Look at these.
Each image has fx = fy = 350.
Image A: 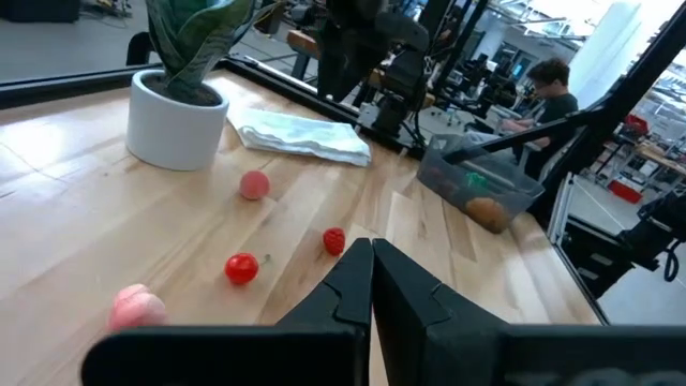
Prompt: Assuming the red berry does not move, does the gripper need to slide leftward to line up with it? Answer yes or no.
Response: Yes.

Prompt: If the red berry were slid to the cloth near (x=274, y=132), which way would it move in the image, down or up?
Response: Up.

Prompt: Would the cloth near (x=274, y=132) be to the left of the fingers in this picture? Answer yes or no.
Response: Yes.

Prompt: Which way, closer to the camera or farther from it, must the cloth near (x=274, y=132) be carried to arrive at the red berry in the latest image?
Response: Closer.

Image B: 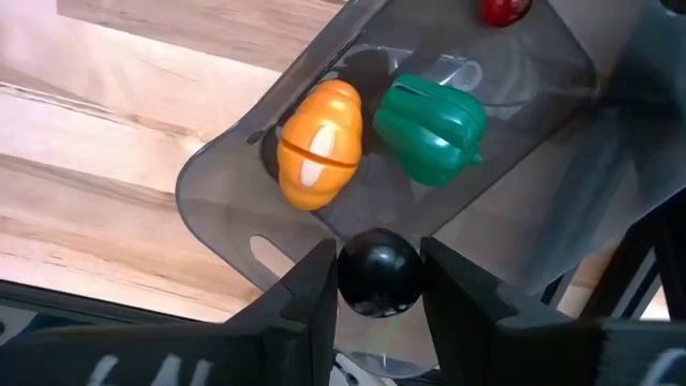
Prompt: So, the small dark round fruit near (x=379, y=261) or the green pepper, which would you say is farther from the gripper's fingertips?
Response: The green pepper.

